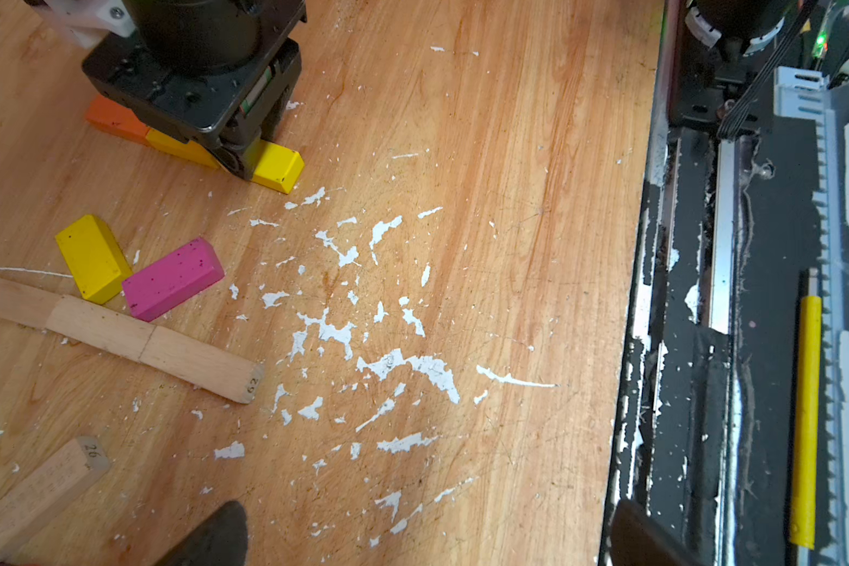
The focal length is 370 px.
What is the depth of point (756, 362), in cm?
23.2
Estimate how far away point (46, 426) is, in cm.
24.2
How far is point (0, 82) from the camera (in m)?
0.33
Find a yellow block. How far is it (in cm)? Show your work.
Position in the image: (96, 262)
Edge pixels: (74, 222), (114, 296)
Span in pixels = √((114 − 74)² + (296 − 222)²) = 84 px
Actual span ≈ 6.3 cm
Distance from the camera = focal length × actual span ÷ span in pixels = 370 × 6.3 ÷ 84 = 27.8 cm
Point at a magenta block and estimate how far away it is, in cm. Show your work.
Position in the image: (187, 271)
Edge pixels: (129, 305), (215, 254)
Span in pixels = √((215 − 129)² + (305 − 254)²) = 100 px
Actual span ≈ 6.5 cm
Distance from the camera = focal length × actual span ÷ span in pixels = 370 × 6.5 ÷ 100 = 24.1 cm
